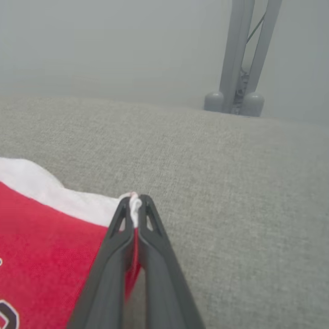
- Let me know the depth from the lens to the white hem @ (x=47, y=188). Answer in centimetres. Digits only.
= 14.2
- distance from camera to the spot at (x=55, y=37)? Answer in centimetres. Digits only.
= 49.9
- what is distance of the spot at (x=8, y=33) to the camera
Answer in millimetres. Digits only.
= 517
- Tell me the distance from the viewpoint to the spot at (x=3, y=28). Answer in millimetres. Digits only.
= 510
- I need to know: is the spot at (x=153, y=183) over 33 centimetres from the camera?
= no
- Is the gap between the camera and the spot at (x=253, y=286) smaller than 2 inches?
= no
